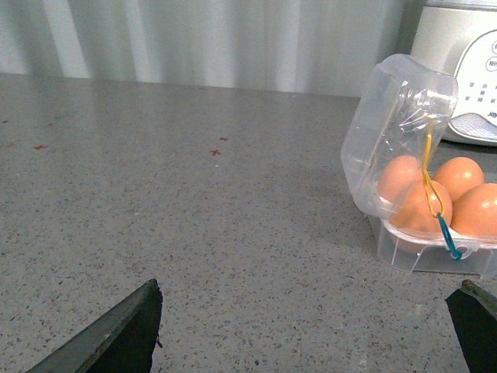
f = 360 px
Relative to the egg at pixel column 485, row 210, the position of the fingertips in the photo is lower.
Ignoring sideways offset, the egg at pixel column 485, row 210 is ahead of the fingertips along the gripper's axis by 136 mm.
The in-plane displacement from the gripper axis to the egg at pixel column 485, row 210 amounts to 138 mm to the right and 48 mm down.
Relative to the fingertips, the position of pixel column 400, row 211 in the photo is higher.
